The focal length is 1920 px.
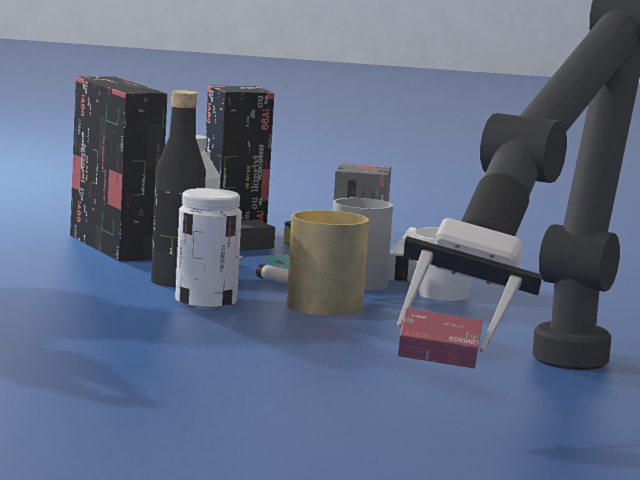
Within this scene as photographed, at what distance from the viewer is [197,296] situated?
7.145 ft

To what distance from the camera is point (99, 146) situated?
245.2cm

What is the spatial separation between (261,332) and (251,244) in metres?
0.44

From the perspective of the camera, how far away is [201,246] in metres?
2.17

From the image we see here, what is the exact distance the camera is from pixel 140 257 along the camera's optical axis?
2427 mm

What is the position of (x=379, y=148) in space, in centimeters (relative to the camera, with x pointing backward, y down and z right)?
(-351.1, -16.7, 10.9)

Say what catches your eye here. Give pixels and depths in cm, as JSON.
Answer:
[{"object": "box", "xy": [116, 165], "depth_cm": 240.6}]

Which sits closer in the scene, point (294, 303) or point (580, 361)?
point (580, 361)

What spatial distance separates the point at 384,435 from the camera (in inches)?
68.84

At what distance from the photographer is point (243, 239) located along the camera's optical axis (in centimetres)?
252.4

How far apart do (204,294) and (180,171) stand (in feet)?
0.56

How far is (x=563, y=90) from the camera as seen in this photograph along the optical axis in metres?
1.95

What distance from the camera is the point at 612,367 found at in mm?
2042

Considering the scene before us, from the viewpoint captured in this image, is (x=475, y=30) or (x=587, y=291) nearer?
(x=587, y=291)

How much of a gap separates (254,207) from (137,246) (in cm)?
22.4

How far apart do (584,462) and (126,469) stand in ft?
1.34

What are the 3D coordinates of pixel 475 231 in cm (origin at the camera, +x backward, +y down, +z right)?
(-179.9, -0.8, 14.6)

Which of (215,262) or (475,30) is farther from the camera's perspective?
(475,30)
